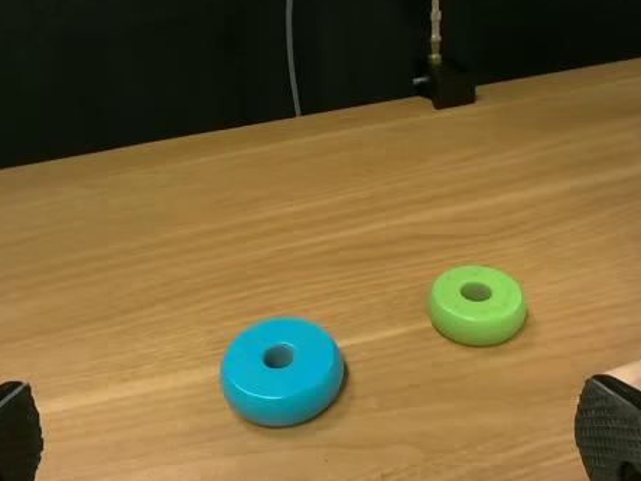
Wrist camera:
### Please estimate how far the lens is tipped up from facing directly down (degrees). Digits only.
56

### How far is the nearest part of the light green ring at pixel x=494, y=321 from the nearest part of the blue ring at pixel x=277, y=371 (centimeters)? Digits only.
5.9

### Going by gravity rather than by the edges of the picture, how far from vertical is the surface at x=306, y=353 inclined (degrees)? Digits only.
87

